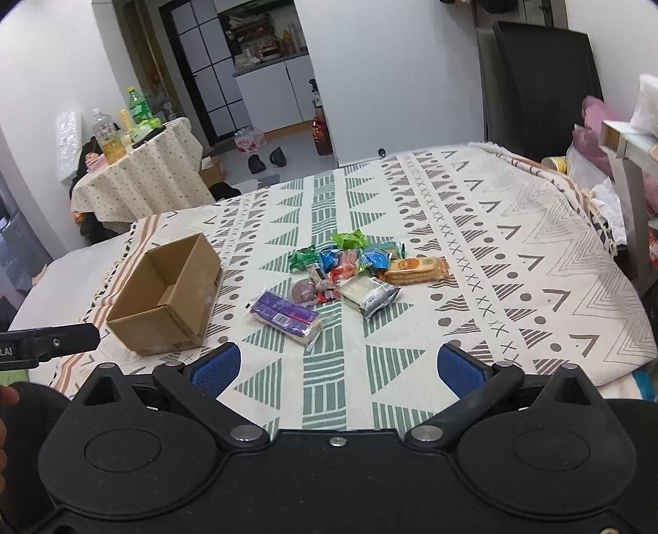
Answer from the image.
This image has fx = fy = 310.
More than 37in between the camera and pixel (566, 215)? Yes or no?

no

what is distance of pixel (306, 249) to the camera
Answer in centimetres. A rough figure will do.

approx. 54cm

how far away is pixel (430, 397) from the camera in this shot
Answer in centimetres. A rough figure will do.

approx. 30cm

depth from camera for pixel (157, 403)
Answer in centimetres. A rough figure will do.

approx. 8cm

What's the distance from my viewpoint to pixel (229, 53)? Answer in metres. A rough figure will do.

approx. 2.52m

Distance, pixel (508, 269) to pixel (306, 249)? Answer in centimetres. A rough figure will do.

approx. 34cm

